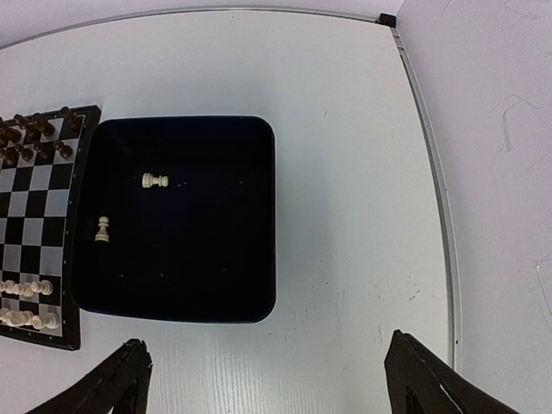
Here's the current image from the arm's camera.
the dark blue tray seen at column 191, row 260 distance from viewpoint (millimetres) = 284
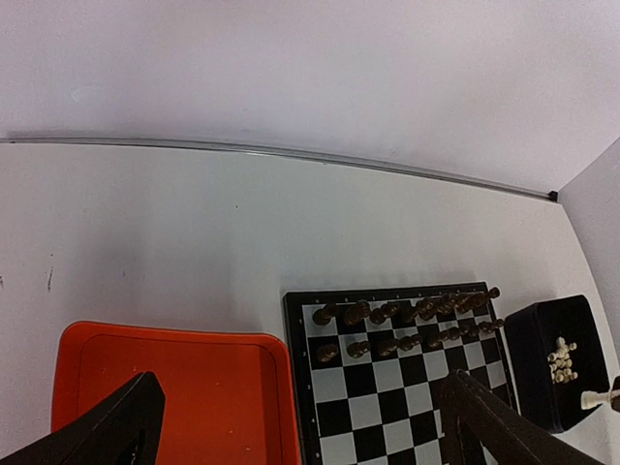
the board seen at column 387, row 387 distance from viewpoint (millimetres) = 292
